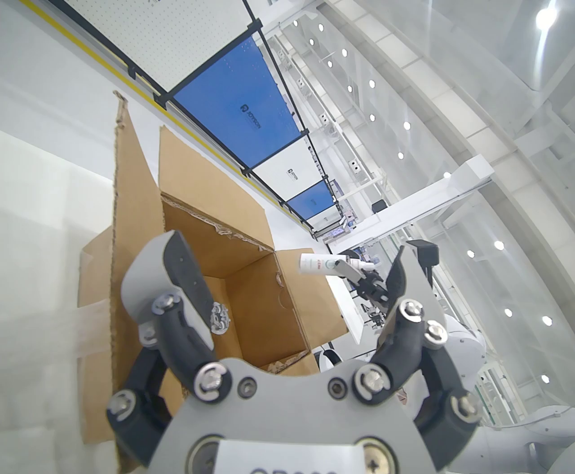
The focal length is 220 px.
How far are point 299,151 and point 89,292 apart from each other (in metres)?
3.346

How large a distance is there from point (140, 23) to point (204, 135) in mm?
1195

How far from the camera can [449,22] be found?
3.908m

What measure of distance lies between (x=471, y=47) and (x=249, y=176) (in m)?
5.182

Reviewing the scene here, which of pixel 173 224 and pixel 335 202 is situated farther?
pixel 335 202

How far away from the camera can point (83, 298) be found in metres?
0.252

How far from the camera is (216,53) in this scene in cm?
182.7

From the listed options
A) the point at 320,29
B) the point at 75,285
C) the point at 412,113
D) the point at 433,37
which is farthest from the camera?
the point at 320,29

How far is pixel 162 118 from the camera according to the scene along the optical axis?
76.68 inches

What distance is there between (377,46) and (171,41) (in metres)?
5.876

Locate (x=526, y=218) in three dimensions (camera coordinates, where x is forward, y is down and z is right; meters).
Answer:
(4.027, -0.364, 4.754)

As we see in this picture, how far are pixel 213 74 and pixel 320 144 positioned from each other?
5247 mm

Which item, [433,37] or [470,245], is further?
[470,245]

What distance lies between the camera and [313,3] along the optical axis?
215.43 inches

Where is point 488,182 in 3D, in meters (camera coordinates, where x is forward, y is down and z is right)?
(4.613, -1.239, 4.401)

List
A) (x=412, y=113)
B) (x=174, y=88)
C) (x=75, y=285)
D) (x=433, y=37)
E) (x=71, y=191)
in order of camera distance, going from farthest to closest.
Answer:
(x=412, y=113) → (x=433, y=37) → (x=174, y=88) → (x=71, y=191) → (x=75, y=285)

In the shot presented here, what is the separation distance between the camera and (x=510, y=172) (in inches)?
166.22

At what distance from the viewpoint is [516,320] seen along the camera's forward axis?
5.104 m

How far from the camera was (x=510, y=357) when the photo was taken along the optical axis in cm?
509.4

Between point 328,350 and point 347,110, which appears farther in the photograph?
point 347,110

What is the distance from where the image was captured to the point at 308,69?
674.4 centimetres

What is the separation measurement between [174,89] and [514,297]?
26.271 feet

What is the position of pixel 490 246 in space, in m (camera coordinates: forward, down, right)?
(5.340, 0.251, 5.131)
